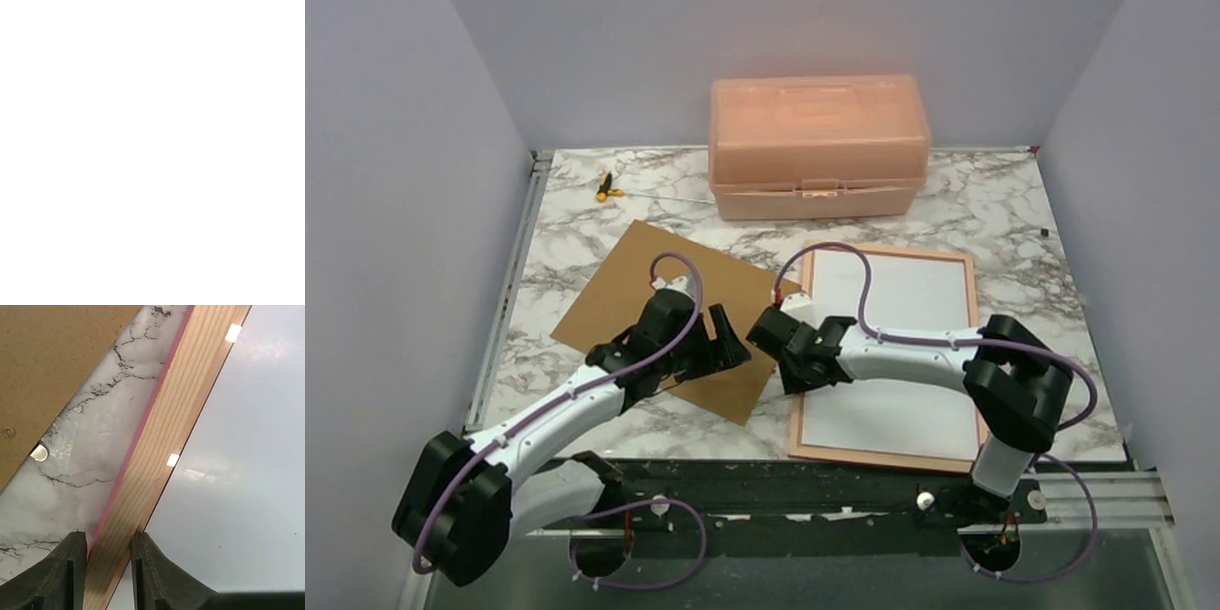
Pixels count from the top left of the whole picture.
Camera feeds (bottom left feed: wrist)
What distance is the rail @ (110, 537) from the camera at (inches)? A rough figure will do. Leave out the unit.
=> 6
